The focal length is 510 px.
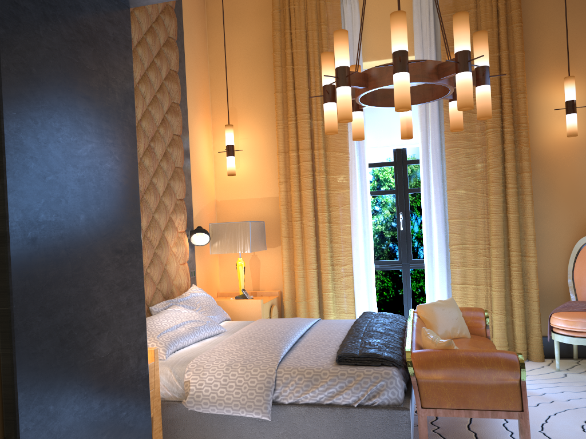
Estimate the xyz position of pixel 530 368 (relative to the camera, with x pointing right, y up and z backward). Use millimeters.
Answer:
(2063, -1209, -4414)

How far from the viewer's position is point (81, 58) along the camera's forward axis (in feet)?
4.80

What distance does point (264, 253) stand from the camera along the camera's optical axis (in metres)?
5.47

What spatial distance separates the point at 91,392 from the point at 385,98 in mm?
2780

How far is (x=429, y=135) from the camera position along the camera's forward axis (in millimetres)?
4944

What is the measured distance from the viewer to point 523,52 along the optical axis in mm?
4648

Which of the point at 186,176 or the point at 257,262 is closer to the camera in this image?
the point at 186,176

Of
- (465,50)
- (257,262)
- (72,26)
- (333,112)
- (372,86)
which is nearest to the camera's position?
(72,26)

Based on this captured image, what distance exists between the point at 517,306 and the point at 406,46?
2.93 m

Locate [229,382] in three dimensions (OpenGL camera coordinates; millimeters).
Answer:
(-364, -879, -2921)

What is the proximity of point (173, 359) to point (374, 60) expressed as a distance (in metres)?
3.56

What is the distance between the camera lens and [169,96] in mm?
4457

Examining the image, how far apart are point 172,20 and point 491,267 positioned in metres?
3.70

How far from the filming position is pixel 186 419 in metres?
3.00

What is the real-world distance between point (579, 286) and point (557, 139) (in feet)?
4.53

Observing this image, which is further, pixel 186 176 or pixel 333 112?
pixel 186 176

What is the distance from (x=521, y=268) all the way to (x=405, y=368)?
2.20m

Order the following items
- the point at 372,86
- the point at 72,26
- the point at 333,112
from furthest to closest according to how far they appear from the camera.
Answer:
the point at 333,112, the point at 372,86, the point at 72,26

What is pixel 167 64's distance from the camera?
445cm

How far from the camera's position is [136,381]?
1.66 m

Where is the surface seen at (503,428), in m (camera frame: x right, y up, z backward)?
(1.32, -1.25, -3.19)

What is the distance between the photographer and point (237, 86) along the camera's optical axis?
552 cm

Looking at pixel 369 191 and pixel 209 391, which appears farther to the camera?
pixel 369 191
